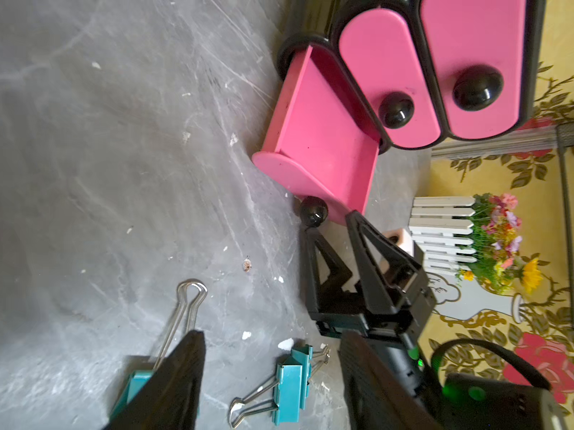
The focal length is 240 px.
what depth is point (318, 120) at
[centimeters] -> 27.8 cm.
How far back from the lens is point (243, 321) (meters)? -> 0.215 m.
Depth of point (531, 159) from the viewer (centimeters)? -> 71.9 cm.
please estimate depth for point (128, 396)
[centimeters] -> 13.7 cm.
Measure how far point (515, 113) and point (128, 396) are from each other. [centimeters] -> 36.3 cm.
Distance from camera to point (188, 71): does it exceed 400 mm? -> No.
